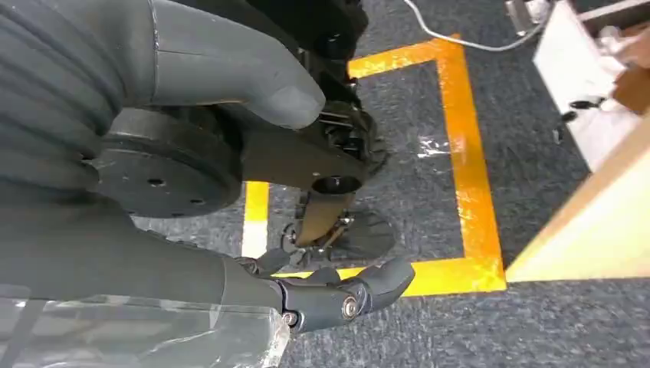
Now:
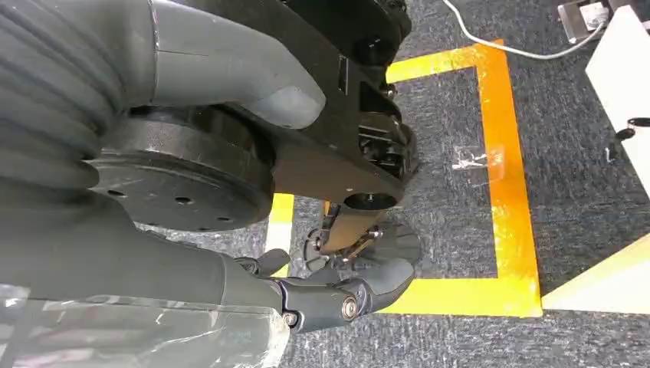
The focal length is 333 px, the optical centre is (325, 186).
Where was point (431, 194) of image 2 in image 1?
[400, 183]
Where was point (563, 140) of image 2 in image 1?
[517, 126]
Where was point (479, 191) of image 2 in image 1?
[444, 177]
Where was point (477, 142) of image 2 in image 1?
[440, 132]
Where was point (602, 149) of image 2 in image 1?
[551, 132]
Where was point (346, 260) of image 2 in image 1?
[321, 251]
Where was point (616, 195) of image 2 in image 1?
[565, 173]
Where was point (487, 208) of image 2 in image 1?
[452, 193]
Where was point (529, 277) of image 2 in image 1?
[493, 254]
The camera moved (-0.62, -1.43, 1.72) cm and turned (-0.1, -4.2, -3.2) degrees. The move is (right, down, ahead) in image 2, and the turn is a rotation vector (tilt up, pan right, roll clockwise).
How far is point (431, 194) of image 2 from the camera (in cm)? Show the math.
Same point in image 1: (400, 183)
Lens distortion: small
Without the rotation = (400, 183) rotated by (0.1, 4.2, 3.2) degrees = (426, 187)
Shift in y = 187 - 194 = -7 px, too small to triangulate
Estimated depth: about 68.3 cm
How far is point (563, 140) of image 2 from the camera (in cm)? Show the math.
Same point in image 1: (517, 126)
Lens distortion: small
Without the rotation = (517, 126) rotated by (0.1, 4.2, 3.2) degrees = (554, 135)
Shift in x = 554 - 563 = -9 px, too small to triangulate
Estimated depth: about 63.2 cm
